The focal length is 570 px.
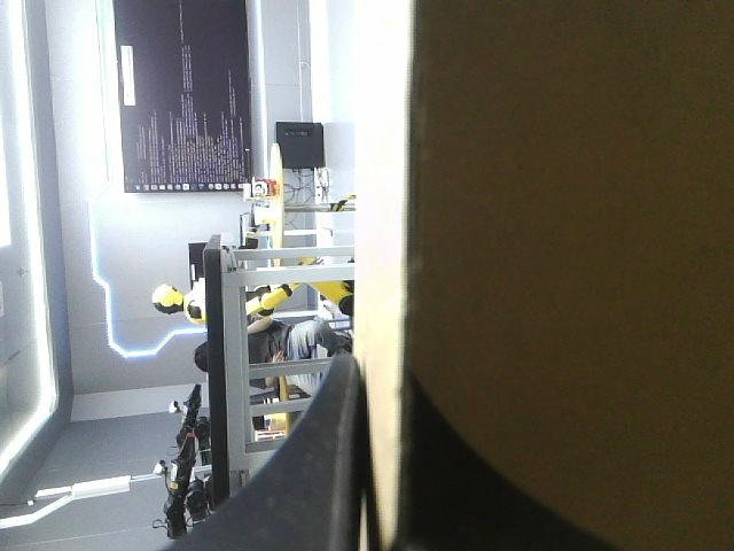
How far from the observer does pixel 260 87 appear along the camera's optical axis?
5725 millimetres

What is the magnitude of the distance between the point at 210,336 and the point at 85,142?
445.6 centimetres

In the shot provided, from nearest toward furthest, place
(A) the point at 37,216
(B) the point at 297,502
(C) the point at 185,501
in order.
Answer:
(B) the point at 297,502, (C) the point at 185,501, (A) the point at 37,216

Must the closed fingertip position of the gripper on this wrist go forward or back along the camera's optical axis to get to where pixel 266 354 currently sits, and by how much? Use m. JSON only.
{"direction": "forward", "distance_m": 3.814}

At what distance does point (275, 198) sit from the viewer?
336.0 centimetres

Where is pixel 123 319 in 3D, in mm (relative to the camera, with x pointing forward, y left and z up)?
(5686, 2384, -722)

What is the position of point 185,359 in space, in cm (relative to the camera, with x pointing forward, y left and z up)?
(591.2, 184.3, -117.0)

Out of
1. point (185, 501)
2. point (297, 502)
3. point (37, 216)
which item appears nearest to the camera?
point (297, 502)

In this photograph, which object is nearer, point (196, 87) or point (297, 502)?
point (297, 502)

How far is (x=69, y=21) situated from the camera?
5.248m

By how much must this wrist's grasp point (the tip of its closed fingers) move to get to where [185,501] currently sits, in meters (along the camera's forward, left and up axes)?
(1.804, 0.598, -0.822)

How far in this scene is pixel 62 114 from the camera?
531.4 cm

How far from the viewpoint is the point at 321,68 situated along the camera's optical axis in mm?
5620

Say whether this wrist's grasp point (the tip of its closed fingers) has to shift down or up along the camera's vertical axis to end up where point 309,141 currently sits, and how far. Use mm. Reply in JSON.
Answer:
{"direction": "up", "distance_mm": 1122}

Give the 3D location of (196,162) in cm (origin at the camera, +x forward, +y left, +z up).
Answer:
(565.7, 165.2, 84.4)

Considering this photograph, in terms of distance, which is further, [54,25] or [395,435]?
[54,25]

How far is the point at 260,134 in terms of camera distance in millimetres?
5776

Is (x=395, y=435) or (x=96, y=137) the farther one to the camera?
(x=96, y=137)

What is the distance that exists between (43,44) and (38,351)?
8.987ft

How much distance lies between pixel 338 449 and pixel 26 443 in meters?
5.451

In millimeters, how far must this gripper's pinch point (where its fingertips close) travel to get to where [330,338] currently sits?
3645

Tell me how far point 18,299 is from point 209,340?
390.6 cm

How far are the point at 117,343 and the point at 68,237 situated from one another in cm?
114.9

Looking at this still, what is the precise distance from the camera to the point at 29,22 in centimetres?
490.2

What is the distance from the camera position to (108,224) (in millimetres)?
5528

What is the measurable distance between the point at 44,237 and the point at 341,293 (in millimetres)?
3133

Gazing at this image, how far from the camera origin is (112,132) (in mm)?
5430
